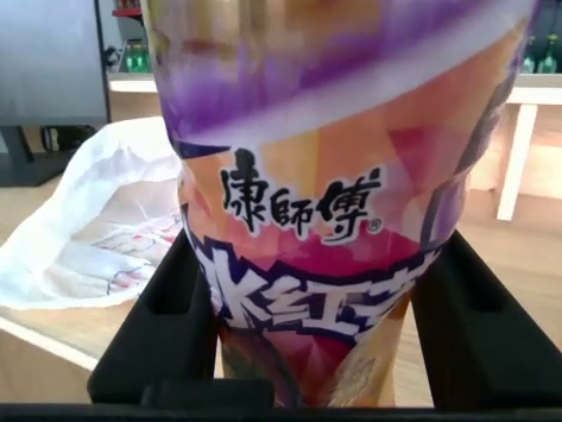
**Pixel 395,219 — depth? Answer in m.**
Approx. 0.067 m.

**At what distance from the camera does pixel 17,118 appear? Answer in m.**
Approx. 0.788 m.

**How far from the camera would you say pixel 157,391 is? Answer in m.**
Approx. 0.062 m.

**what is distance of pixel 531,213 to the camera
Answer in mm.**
Approx. 538 mm.

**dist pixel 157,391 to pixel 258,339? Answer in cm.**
Approx. 2.8 cm.

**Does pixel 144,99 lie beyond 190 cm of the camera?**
Nope.

